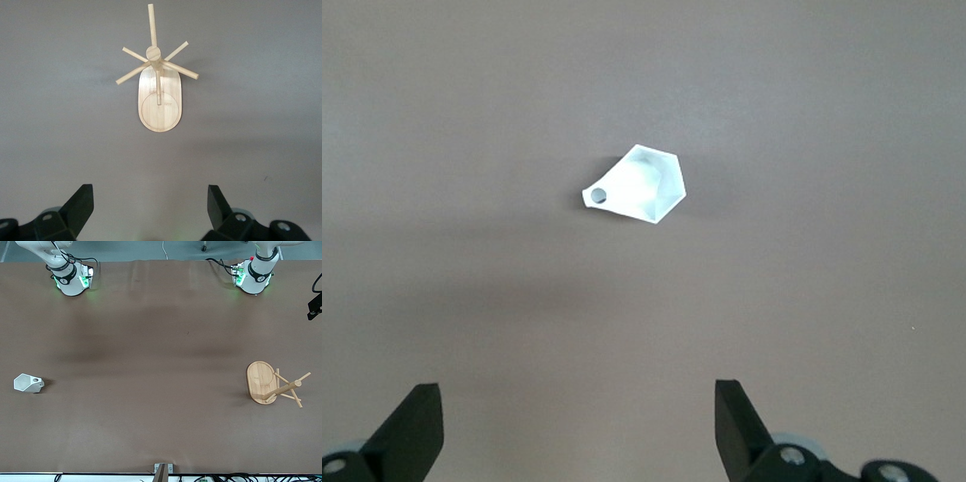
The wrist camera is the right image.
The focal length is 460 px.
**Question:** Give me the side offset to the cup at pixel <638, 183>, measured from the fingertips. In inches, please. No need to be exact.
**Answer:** For the cup at pixel <638, 183>: 2 inches to the right.

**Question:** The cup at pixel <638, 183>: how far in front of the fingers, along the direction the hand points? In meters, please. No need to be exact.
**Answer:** That'd be 0.39 meters.

